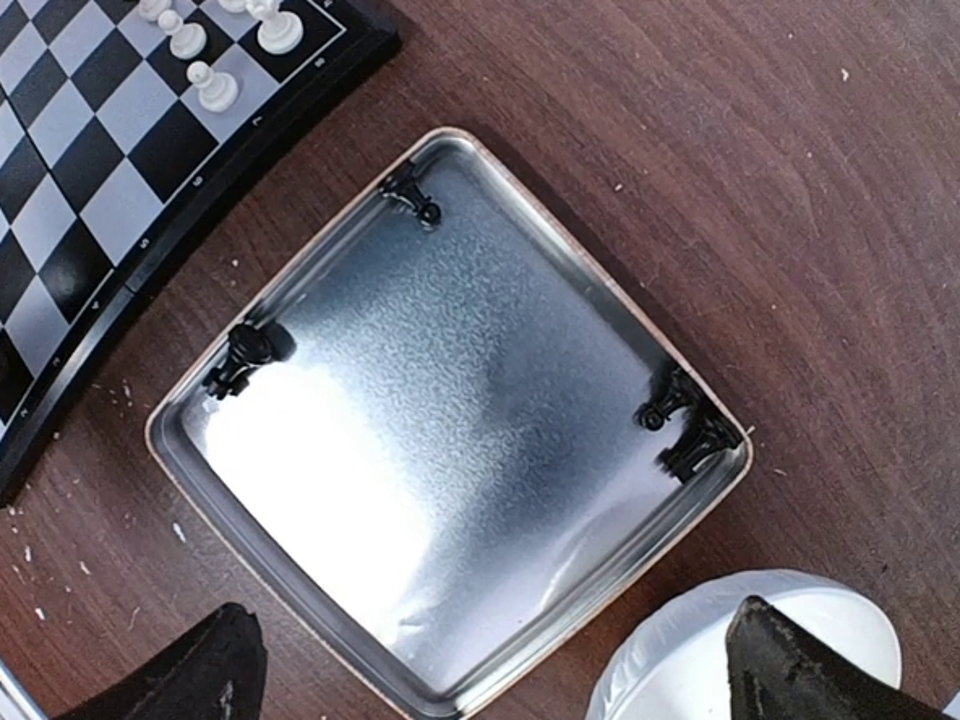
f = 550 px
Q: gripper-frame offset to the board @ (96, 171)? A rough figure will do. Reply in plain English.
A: Measured from the fingertips in the gripper frame, the board @ (96, 171) lies 0.16 metres to the left, 0.08 metres up and 0.13 metres forward.
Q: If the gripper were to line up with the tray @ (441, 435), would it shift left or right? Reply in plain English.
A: Measured against the claw, the tray @ (441, 435) lies left.
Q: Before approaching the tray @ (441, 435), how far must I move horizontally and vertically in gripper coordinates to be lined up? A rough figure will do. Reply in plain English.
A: Aligning the claw with the tray @ (441, 435) in the gripper's frame takes 0.02 metres to the left and 0.02 metres down.
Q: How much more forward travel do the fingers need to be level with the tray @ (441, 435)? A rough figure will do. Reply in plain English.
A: The axial distance from the jaws to the tray @ (441, 435) is 0.10 metres.
